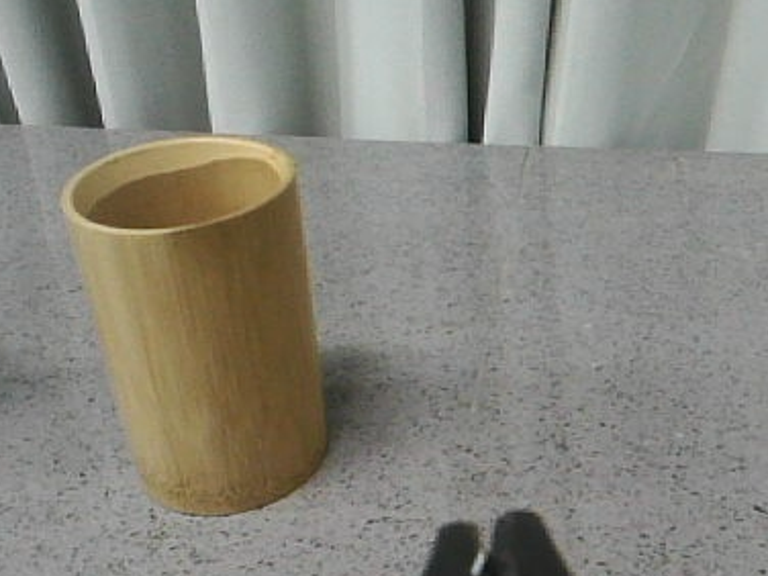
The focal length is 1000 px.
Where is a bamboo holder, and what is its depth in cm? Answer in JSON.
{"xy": [237, 307], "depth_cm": 35.3}
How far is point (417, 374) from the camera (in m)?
0.479
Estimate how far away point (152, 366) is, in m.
0.357
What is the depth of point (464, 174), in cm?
66.8
